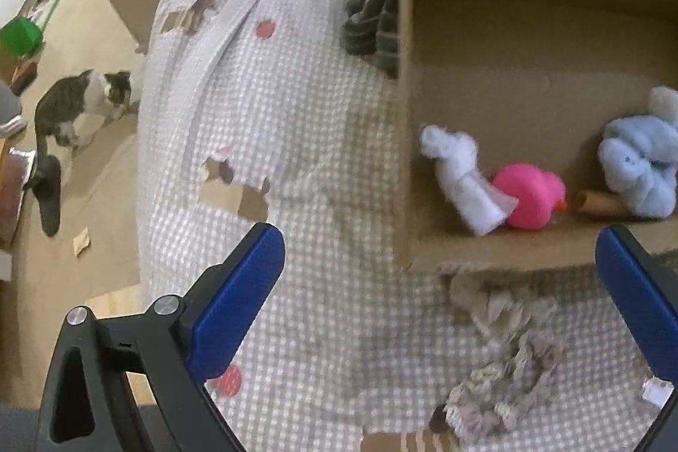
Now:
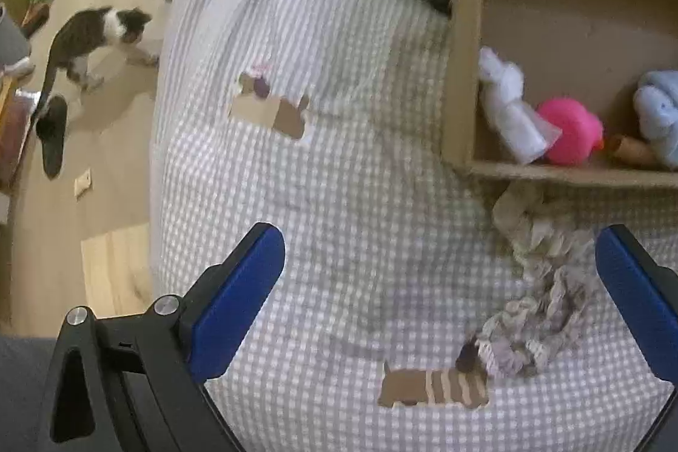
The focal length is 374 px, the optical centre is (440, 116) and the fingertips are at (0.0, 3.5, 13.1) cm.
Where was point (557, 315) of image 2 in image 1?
[526, 376]
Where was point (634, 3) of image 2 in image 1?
[594, 46]
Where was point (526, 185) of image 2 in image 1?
[471, 273]
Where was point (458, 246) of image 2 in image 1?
[420, 320]
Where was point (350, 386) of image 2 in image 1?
[331, 448]
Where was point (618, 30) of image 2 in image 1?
[578, 79]
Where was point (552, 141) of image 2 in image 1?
[509, 211]
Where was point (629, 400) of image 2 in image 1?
[606, 449]
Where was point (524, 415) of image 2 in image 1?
out of view
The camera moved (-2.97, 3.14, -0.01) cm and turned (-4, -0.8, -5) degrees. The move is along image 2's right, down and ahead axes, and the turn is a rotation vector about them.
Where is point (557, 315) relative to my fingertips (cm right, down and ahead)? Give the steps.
Match in image 1: (526, 376)
Lens distortion: too large to triangulate
Depth by eye ≈ 20.2 cm
Right of the camera ≈ 7.3 cm
Down from the camera ≈ 12.5 cm
From the fingertips = (right, down, depth) − fingertips = (7.3, 12.5, 20.2) − (0.0, 3.5, 13.1) = (7.3, 9.0, 7.1) cm
Between the fingers? no
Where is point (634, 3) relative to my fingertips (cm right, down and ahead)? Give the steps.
Match in image 1: (594, 46)
Lens distortion: too large to triangulate
Depth by eye ≈ 28.0 cm
Right of the camera ≈ 16.7 cm
Down from the camera ≈ -9.7 cm
From the fingertips = (right, down, depth) − fingertips = (16.7, -9.7, 28.0) − (0.0, 3.5, 13.1) = (16.7, -13.2, 14.9) cm
Between the fingers? no
